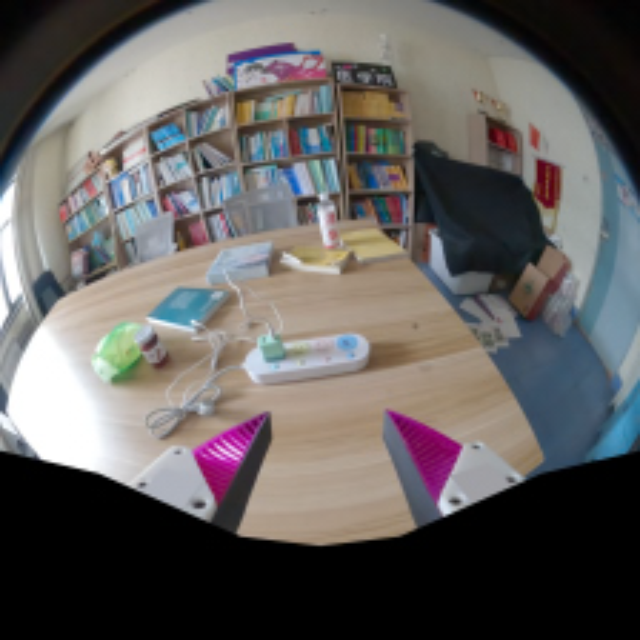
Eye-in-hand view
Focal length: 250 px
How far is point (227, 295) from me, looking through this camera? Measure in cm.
68.7 centimeters
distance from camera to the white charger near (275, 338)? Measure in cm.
42.4 centimeters
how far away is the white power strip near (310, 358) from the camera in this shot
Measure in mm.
442 millimeters
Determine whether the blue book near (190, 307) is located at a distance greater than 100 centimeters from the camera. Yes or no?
No
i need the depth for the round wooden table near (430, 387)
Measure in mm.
397 millimeters
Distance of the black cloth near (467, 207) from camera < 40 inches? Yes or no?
No
